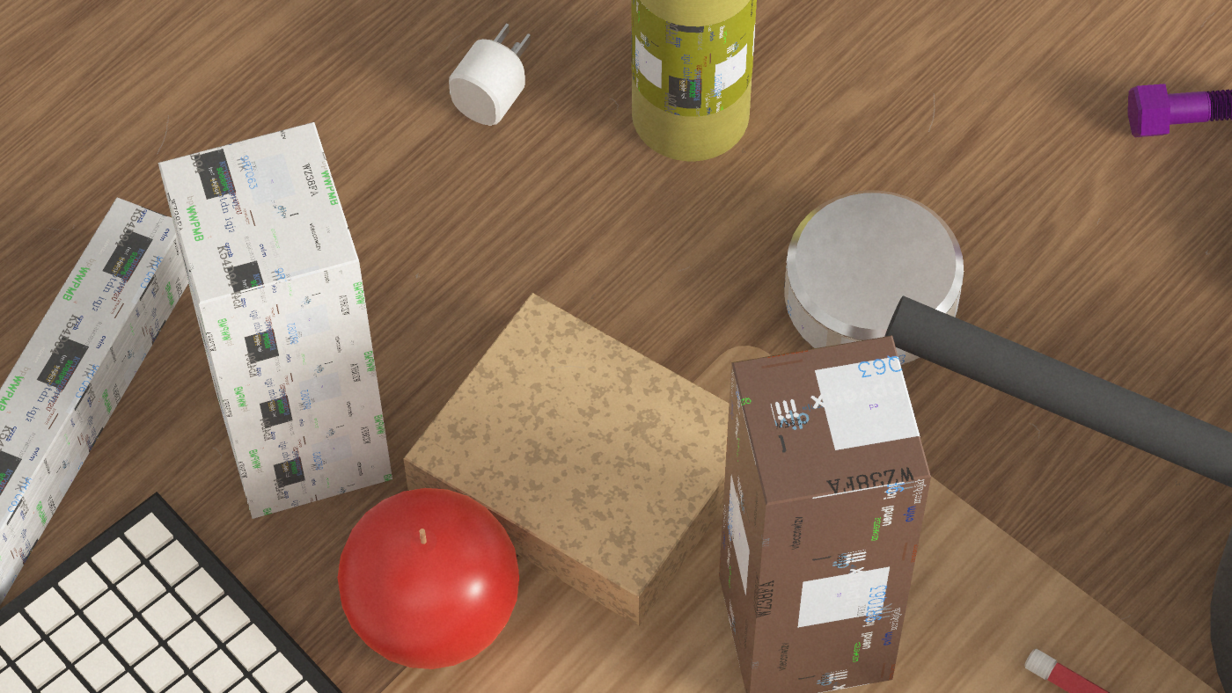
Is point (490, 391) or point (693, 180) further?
point (693, 180)

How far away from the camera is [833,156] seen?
4.912 ft

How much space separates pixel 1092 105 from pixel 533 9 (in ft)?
0.957

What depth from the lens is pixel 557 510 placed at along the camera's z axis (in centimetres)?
136.1

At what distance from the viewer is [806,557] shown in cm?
122.2

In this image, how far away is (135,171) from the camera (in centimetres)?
149.5

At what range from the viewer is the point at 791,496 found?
1174 mm

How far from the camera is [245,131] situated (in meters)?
1.507

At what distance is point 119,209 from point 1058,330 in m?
0.458

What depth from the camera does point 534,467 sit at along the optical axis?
137.2 centimetres

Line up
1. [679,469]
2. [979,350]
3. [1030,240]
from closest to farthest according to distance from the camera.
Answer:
[979,350] → [679,469] → [1030,240]

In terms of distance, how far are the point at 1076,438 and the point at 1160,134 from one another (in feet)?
0.573

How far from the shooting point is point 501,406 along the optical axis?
4.555ft

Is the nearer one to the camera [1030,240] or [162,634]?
[162,634]

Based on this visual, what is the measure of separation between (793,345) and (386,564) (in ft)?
0.824

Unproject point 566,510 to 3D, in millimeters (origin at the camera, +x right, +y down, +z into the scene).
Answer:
(-23, 75, 1361)

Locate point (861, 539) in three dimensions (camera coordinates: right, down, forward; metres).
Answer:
(0.100, 0.079, 1.217)
